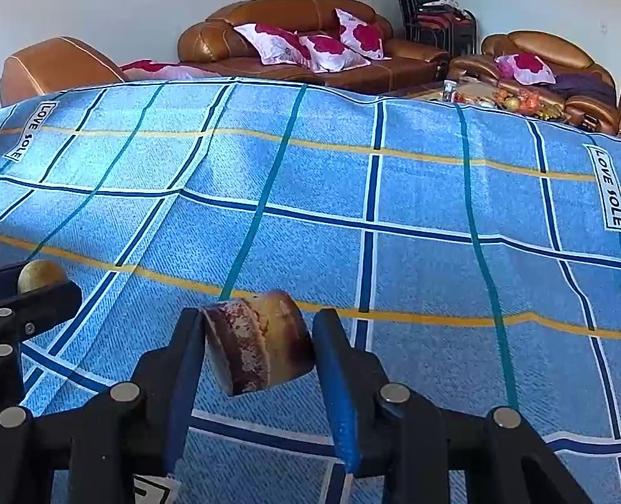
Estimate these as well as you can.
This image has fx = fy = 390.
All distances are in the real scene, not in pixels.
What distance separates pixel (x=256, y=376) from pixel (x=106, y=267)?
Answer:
~0.165 metres
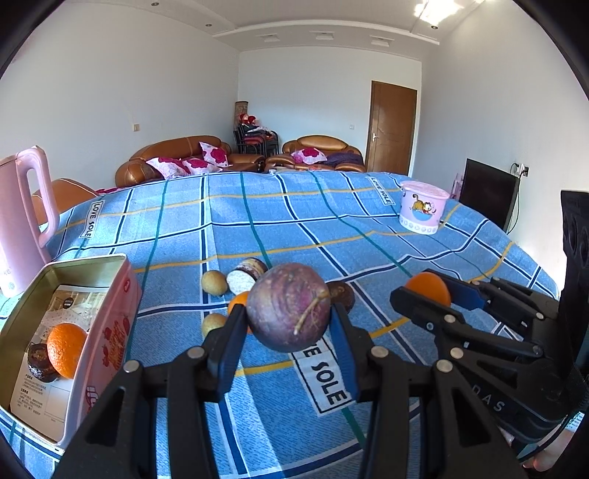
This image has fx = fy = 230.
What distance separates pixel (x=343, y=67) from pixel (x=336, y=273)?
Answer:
~4.554 metres
